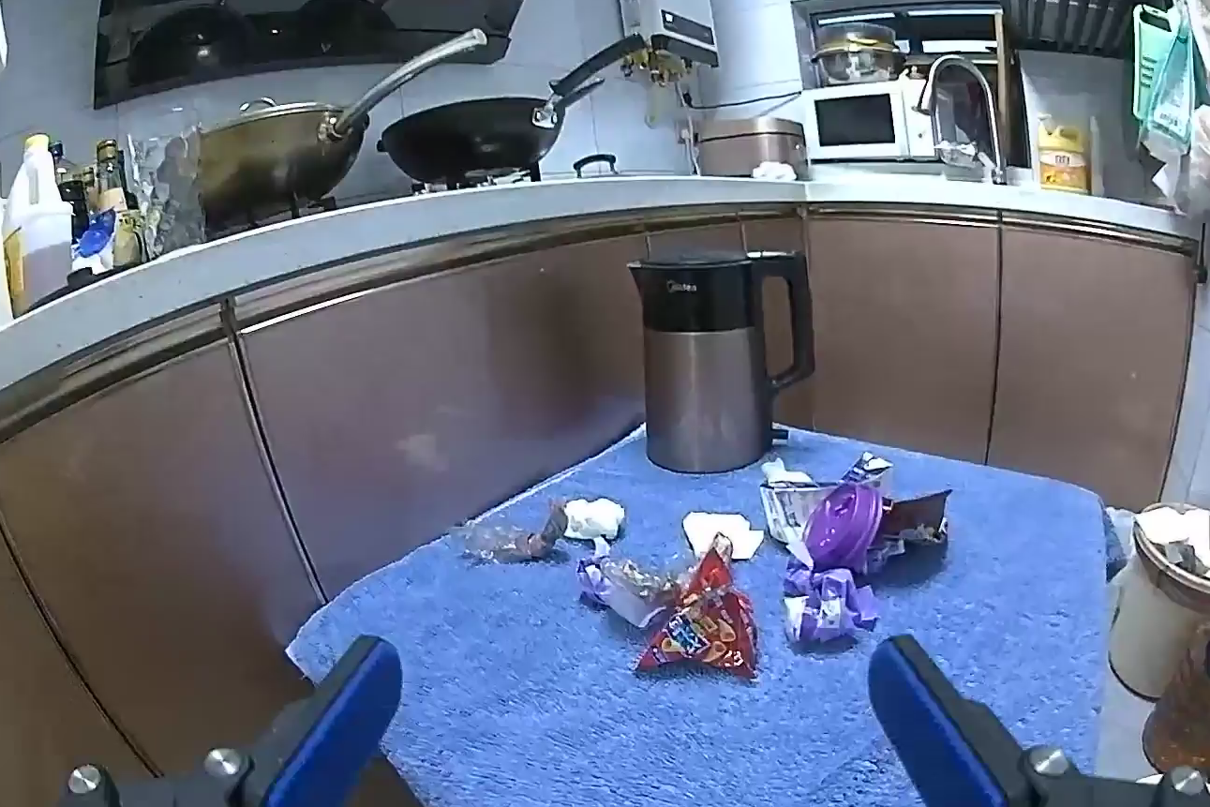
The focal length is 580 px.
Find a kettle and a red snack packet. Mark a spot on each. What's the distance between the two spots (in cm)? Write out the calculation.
Kettle: pixel (709, 388), depth ≈ 62.2 cm
Red snack packet: pixel (709, 629), depth ≈ 36.9 cm
Offset in the image plane ≈ 19.7 cm
Depth offset = 62.2 − 36.9 = 25.3 cm
Straight-line distance = √(offset in the image plane² + depth offset²) = √(19.7² + 25.3²) = 32.1 cm
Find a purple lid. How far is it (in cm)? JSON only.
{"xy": [844, 523], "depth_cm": 42.2}
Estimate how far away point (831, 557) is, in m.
0.419
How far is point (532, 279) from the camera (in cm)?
62.4
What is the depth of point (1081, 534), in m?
0.430
